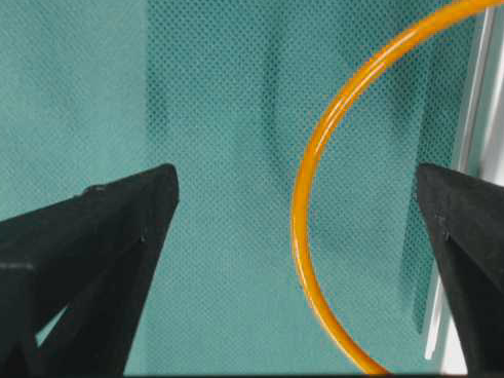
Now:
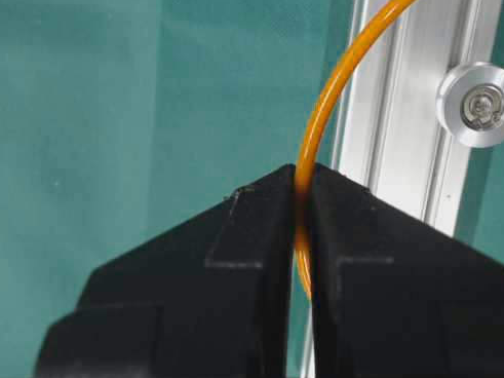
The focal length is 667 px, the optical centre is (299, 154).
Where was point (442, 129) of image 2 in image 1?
out of view
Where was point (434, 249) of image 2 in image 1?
on the gripper
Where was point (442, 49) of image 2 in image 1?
out of view
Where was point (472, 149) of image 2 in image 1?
out of view
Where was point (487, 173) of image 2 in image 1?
out of view
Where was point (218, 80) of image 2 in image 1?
out of view
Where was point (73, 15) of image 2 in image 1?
out of view
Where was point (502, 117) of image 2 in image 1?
out of view
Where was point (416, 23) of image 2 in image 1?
out of view
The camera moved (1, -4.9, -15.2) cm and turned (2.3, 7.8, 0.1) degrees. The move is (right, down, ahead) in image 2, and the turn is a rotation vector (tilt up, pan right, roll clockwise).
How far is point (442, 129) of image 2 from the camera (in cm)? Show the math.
Same point in image 1: out of view, so can't triangulate
Estimated depth ~ 30.5 cm
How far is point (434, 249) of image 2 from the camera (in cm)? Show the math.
Same point in image 1: it moves with the camera, so can't triangulate
Estimated depth ~ 9.1 cm
